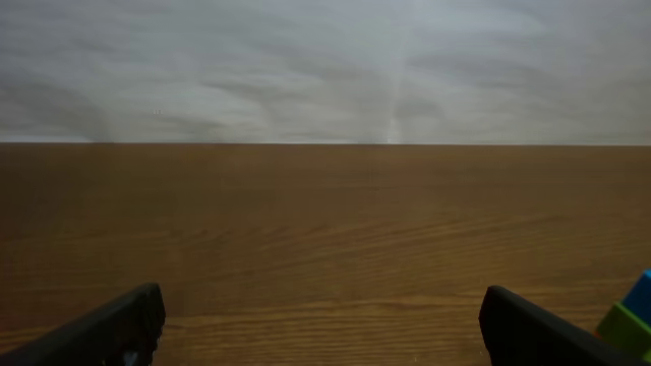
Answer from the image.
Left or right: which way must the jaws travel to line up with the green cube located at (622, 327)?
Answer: right
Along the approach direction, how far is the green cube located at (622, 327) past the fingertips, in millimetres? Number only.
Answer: 99
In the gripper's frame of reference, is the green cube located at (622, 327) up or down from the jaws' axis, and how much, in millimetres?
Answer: down 114
